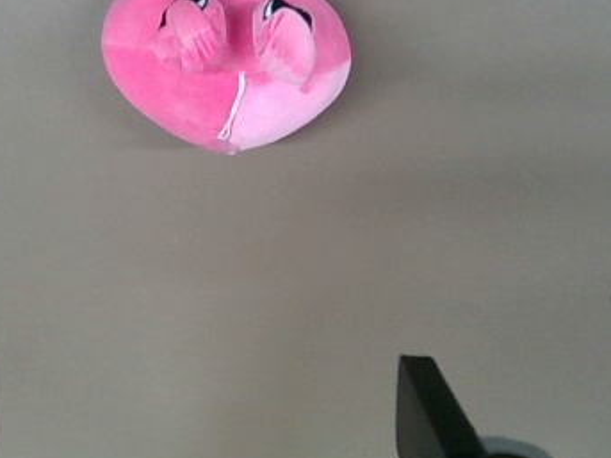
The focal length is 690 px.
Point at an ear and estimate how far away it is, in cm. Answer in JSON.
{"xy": [285, 52], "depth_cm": 43.3}
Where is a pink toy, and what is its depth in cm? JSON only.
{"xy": [225, 49], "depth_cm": 45.3}
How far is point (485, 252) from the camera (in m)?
0.635
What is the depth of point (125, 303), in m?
0.660
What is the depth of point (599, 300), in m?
0.639
